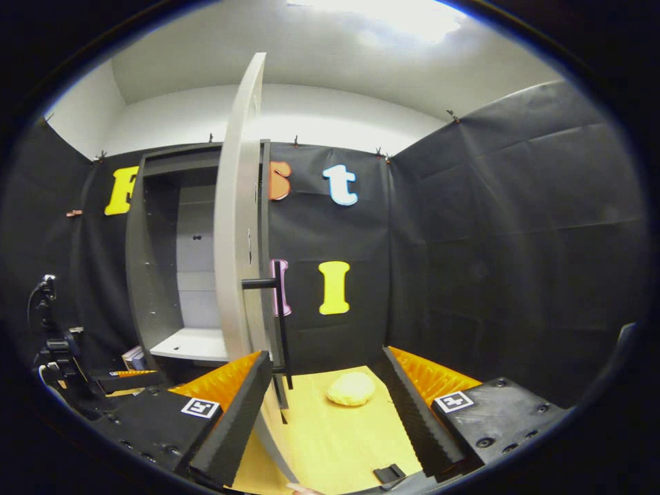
**Question:** Depth estimate for pixel (447, 159), please.
A) 77.7 cm B) 25.9 cm C) 44.9 cm D) 134.6 cm
**Answer:** A

**Question:** Depth estimate for pixel (414, 403), please.
A) 6.7 cm B) 10.5 cm
**Answer:** A

**Question:** Depth estimate for pixel (486, 326), please.
A) 36.7 cm B) 92.6 cm C) 58.3 cm D) 146.9 cm
**Answer:** C

